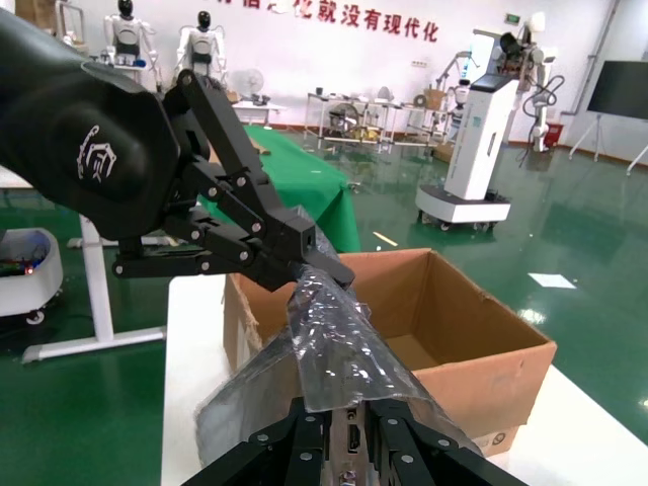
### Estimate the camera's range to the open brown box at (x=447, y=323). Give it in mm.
I'd estimate 583 millimeters.

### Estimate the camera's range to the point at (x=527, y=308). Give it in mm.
I'd estimate 2246 millimeters.

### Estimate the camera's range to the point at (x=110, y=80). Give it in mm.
I'd estimate 188 millimeters.

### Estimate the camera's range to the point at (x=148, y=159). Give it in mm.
I'd estimate 189 millimeters.

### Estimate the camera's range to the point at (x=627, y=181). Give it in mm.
I'd estimate 5798 millimeters.

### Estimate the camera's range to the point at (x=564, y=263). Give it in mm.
I'd estimate 2908 millimeters.

